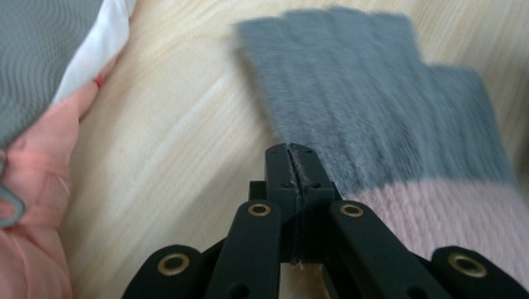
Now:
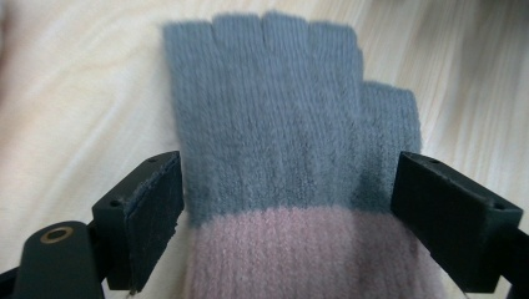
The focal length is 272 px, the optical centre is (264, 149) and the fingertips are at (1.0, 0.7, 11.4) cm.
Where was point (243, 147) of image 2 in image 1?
[347, 134]
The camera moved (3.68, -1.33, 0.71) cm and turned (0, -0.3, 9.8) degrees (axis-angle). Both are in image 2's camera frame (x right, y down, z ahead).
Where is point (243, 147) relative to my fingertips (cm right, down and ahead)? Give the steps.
In image 1: (347, 134)
Lens distortion: small
With the camera's turn undone = (347, 134) rotated by (0, 0.3, -9.8) degrees = (345, 120)
Shift in x = 345 − 243 = 102 px
Pixels from centre = 345 − 264 = 81 px
Depth = (focal length × move right − pixels from centre × move ahead) / shift = (272 × 3.68 − 81 × 0.71) / 102 = (1000.96 − 57.51) / 102 = 943.45 / 102 = 9.2 cm
Right of the camera = (x − centre x) × depth / focal length = (243 − 264) × 9.2 / 272 = -0.7 cm
Down from the camera = (y − centre y) × depth / focal length = (147 − 149) × 9.2 / 272 = -0.1 cm
From the fingertips = (right, down, depth) − fingertips = (-0.7, -0.1, 9.2) − (1.0, 0.7, 11.4) = (-1.7, -0.8, -2.2) cm
Between the fingers? maybe
